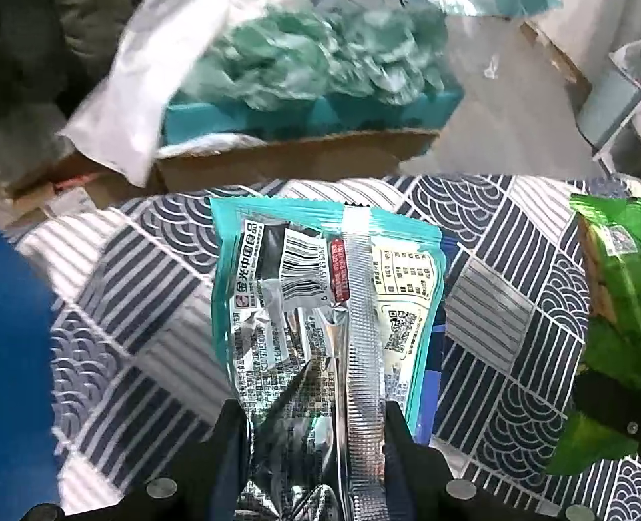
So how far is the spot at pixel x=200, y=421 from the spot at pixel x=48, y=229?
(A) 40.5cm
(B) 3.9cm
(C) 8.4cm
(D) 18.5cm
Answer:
(D) 18.5cm
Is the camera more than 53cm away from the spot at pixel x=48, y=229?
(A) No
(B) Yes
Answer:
(A) No
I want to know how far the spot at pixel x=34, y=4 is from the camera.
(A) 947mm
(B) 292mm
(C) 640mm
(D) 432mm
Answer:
(B) 292mm
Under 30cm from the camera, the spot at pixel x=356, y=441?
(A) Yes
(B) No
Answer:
(A) Yes
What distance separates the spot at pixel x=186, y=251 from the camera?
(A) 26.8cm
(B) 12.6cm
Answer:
(A) 26.8cm
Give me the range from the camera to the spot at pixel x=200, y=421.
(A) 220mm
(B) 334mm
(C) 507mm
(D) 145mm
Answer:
(A) 220mm
